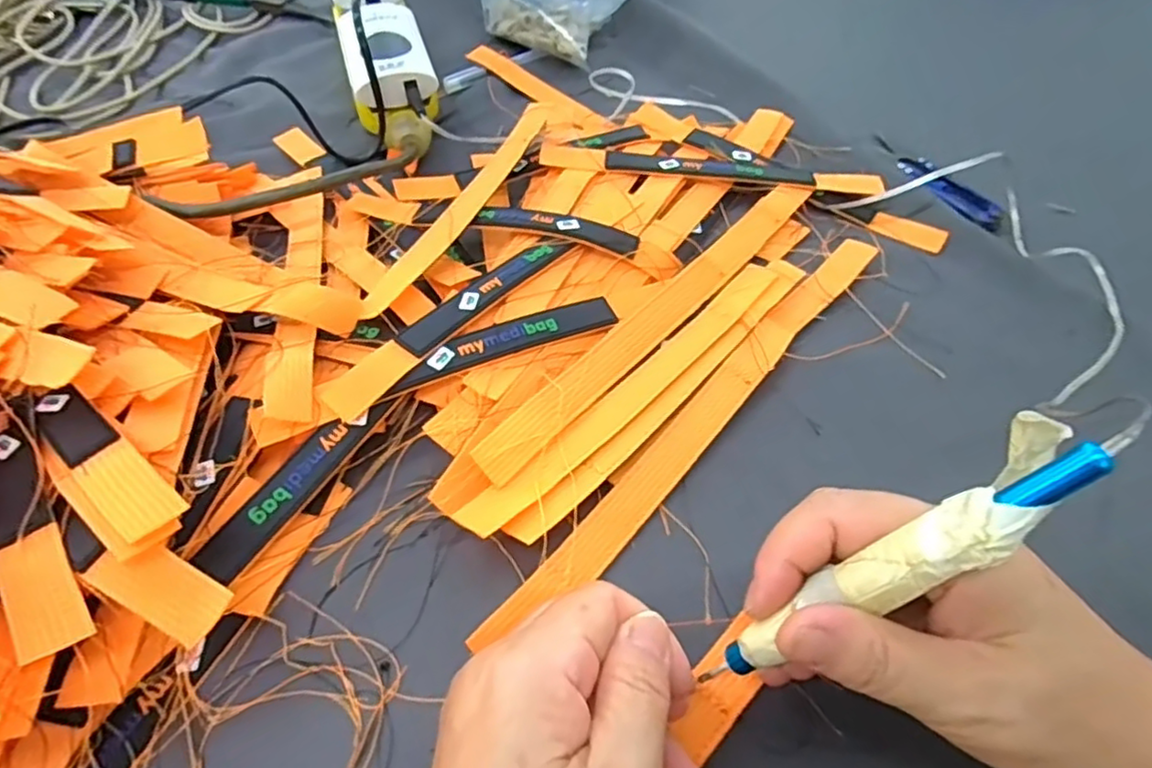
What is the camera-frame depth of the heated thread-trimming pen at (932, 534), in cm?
18.9
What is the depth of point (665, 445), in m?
0.30
